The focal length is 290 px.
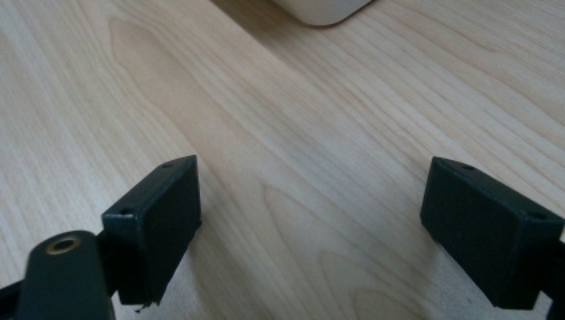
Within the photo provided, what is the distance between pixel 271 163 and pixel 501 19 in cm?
14.6

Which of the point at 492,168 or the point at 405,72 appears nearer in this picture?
the point at 492,168

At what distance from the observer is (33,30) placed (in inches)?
5.88

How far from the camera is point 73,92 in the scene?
12.9 cm

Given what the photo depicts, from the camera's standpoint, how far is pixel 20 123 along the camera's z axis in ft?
0.399

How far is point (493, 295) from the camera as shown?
0.213ft

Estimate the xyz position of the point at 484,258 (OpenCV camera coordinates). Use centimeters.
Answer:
(4.7, 2.3, 6.7)

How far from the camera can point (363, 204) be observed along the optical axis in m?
0.103

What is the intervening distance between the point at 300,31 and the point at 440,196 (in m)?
0.106

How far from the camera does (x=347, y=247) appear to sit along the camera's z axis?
0.096 metres

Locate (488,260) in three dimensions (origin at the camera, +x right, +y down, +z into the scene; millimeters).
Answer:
(47, 23, 66)

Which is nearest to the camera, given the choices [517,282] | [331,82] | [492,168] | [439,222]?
[517,282]

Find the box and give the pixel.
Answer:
(323, 8)

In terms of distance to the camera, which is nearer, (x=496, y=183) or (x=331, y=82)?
(x=496, y=183)

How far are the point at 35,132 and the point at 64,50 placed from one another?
0.049 m

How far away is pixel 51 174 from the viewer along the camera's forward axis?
11.0 centimetres

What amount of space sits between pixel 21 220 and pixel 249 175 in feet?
0.268

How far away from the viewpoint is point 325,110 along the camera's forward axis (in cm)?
12.3
